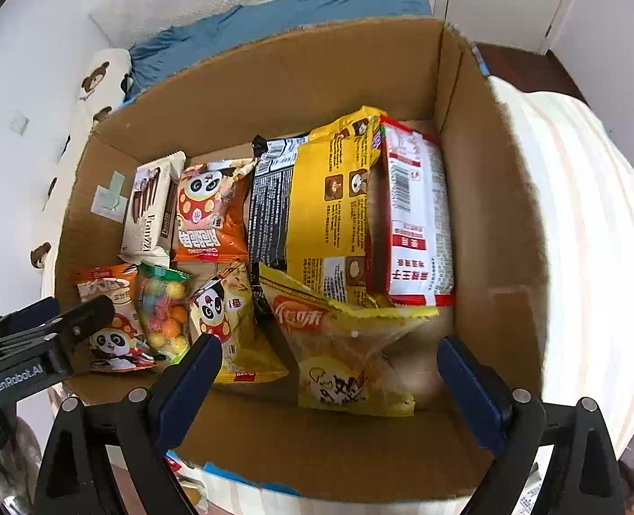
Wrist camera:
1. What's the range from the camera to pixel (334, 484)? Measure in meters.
0.096 meters
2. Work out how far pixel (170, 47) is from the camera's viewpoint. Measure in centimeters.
84.0 centimeters
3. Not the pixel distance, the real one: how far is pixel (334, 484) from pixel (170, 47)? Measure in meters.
1.451 meters
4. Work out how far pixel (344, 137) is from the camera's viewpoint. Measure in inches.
6.6 inches
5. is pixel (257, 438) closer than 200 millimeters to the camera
yes
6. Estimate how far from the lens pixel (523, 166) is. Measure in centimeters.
8.5 centimeters
